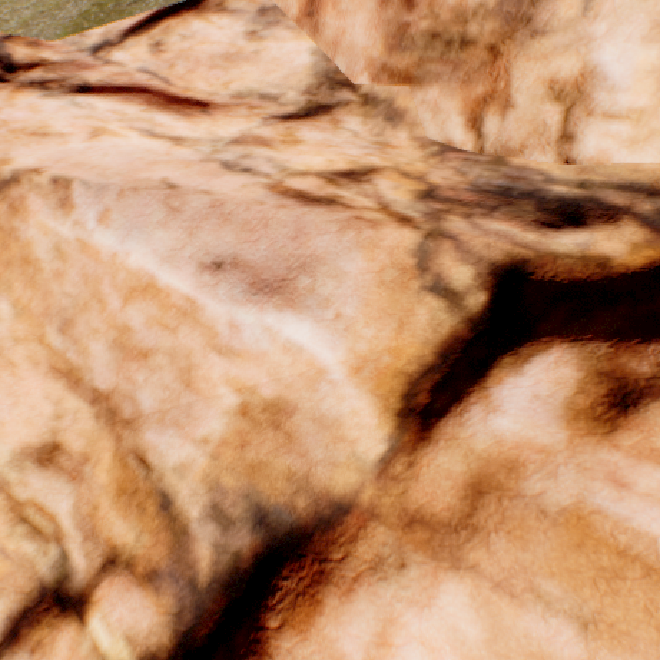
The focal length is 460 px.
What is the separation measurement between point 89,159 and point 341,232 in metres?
2.46

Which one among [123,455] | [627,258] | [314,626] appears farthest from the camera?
[123,455]

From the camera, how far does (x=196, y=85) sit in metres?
4.87

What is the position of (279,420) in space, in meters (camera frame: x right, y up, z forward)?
(-0.31, -0.53, 2.80)

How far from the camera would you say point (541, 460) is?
85.2 inches

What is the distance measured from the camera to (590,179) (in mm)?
3338

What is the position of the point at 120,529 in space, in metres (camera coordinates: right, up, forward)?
(-1.25, -1.16, 2.74)

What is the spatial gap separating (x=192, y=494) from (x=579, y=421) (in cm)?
204

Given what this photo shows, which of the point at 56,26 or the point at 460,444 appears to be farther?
the point at 56,26

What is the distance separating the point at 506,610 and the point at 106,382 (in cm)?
277

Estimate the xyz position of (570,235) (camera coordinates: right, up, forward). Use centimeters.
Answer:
(151, 62, 302)

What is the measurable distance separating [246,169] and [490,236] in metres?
1.98

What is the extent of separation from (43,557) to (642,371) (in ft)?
11.5

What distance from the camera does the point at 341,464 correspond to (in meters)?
2.45

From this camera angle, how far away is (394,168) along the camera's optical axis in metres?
3.76

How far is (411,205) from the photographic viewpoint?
3263 mm

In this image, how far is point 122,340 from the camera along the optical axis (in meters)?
3.29

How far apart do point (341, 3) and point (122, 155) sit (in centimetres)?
285

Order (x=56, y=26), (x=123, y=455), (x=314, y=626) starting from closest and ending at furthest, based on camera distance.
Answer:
1. (x=314, y=626)
2. (x=123, y=455)
3. (x=56, y=26)

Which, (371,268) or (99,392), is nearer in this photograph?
(371,268)

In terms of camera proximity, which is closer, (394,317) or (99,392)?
(394,317)

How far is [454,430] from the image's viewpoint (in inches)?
94.5

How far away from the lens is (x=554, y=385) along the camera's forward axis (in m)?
2.41
